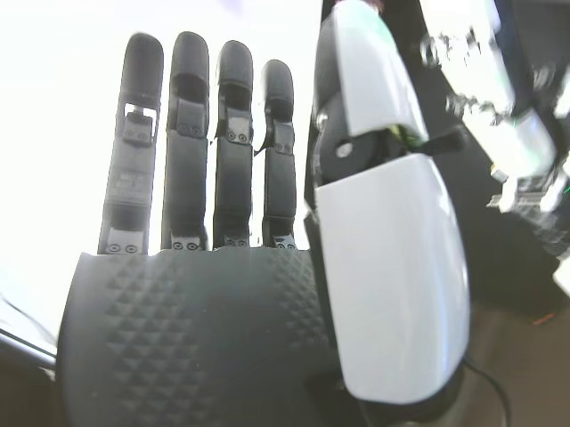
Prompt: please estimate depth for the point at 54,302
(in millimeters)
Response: Depth: 376 mm.

